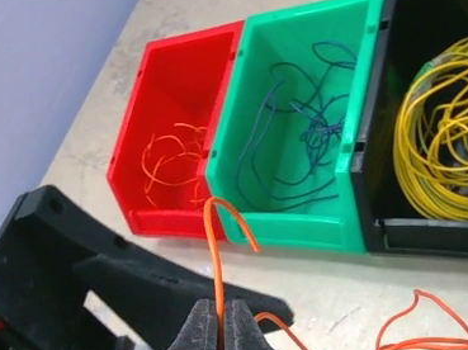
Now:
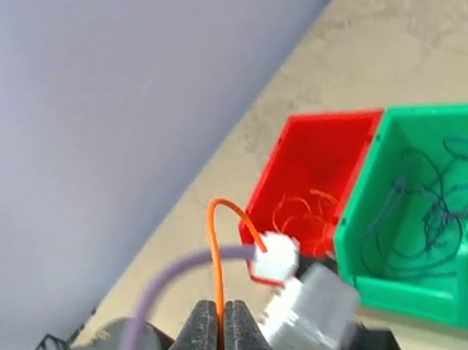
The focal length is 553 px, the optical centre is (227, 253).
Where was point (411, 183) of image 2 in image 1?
[285, 100]
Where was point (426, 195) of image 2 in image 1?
[303, 113]
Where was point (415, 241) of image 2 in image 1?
[298, 165]
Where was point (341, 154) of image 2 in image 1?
[212, 79]
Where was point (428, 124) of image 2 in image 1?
[293, 30]
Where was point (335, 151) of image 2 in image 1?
[205, 77]
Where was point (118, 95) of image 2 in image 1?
out of view
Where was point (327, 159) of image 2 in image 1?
[198, 87]
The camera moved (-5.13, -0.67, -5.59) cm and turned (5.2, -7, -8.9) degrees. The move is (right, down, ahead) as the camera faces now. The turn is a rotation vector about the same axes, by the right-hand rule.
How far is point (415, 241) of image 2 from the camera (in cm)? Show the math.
In image 1: (298, 165)
Lens distortion: small
With the camera's turn undone = (298, 165) rotated by (-5.2, 7, 8.9) degrees = (376, 232)
Shift in x = 376 - 415 = -39 px
Pixels from centre = 376 - 227 = 149 px
Depth = (focal length * move right - pixels from centre * move ahead) / shift = (553 * (-5.13) - 149 * (-5.59)) / (-39) = (-2836.89 - (-832.91)) / (-39) = -2003.98 / (-39) = 51.4 cm
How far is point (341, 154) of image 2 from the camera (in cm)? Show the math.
In image 1: (212, 79)
Lens distortion: small
With the camera's turn undone = (212, 79) rotated by (-5.2, 7, 8.9) degrees = (302, 137)
Shift in x = 302 - 341 = -39 px
Pixels from centre = 302 - 227 = 75 px
Depth = (focal length * move right - pixels from centre * move ahead) / shift = (553 * (-5.13) - 75 * (-5.59)) / (-39) = (-2836.89 - (-419.25)) / (-39) = -2417.64 / (-39) = 62.0 cm
